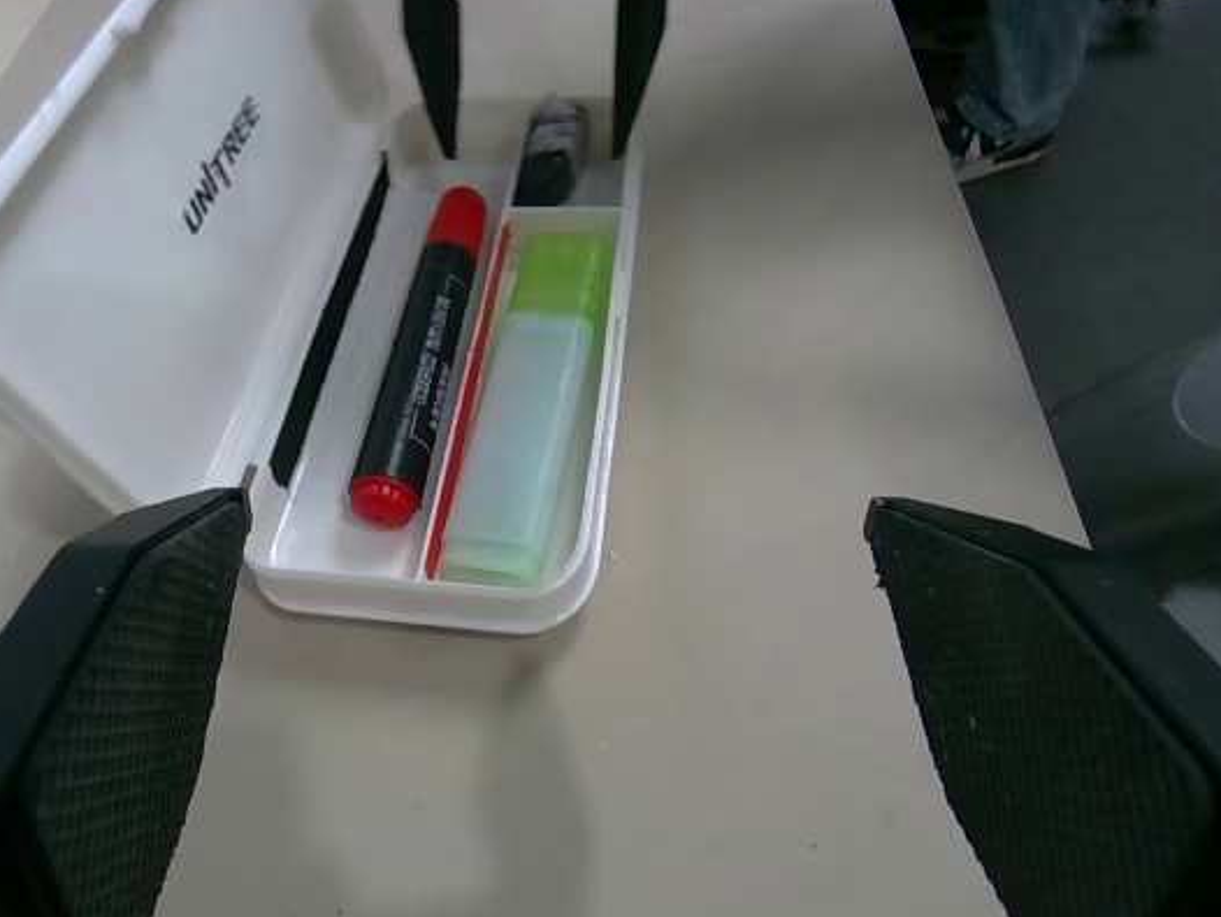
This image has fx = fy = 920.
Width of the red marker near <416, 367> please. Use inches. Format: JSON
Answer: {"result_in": 0.6}
